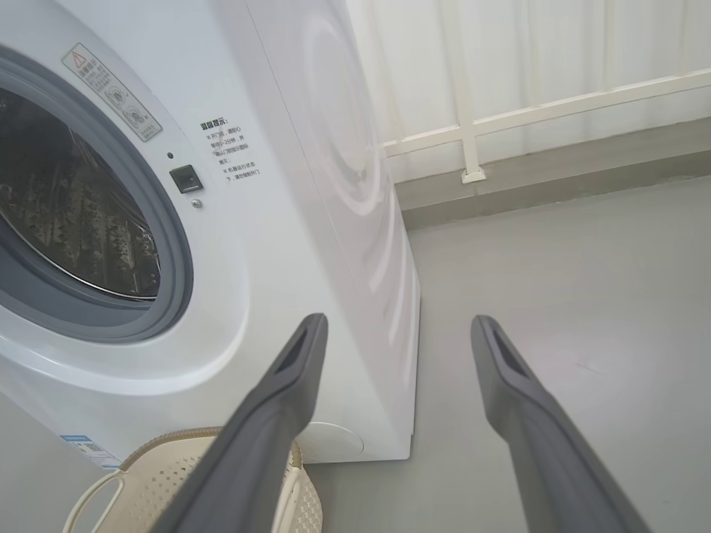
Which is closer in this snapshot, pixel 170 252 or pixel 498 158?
pixel 170 252

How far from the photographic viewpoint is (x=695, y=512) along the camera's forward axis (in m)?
0.348

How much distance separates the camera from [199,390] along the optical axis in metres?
0.478

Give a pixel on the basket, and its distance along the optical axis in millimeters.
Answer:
[144,485], 527 millimeters

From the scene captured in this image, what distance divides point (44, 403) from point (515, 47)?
1315mm

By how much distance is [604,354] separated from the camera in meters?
0.564

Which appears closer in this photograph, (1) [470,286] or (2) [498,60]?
(1) [470,286]

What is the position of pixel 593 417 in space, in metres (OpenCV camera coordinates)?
(0.345, 0.219, 0.484)

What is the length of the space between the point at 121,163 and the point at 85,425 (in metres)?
0.476

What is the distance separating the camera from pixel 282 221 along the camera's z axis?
1.053ft

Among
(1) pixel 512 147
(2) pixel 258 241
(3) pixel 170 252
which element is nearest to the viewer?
(2) pixel 258 241

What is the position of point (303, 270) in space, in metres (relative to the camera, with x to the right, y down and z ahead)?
(-0.049, 0.004, 0.344)

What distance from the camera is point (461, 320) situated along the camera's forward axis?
745mm

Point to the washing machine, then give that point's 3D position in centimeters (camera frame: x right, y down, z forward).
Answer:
[284,221], at (-6.0, -3.8, 32.0)

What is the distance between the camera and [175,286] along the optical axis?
0.409 m

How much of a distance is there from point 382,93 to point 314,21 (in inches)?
31.79

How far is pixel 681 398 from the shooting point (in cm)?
45.9

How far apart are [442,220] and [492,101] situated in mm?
384

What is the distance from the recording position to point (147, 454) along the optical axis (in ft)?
1.742
